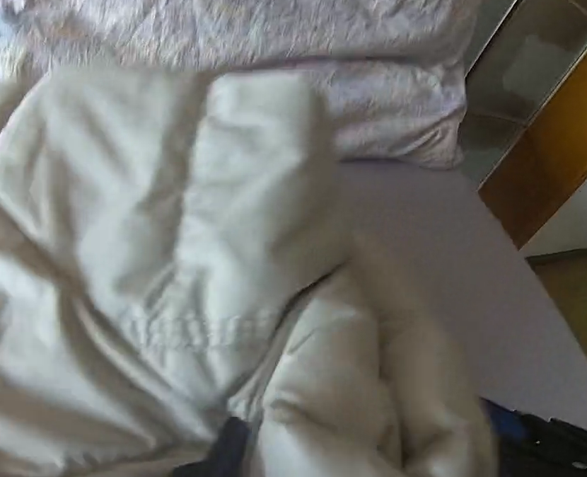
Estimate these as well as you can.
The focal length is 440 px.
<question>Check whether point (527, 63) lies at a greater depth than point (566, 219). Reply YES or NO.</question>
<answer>NO</answer>
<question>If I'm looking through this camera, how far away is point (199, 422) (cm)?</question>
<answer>10.9</answer>
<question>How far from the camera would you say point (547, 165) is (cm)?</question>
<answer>130.6</answer>
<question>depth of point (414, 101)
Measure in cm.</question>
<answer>47.5</answer>
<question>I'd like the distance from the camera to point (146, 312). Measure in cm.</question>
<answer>11.3</answer>
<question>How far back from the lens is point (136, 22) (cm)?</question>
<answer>32.7</answer>
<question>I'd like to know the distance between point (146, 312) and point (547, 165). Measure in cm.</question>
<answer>152.3</answer>
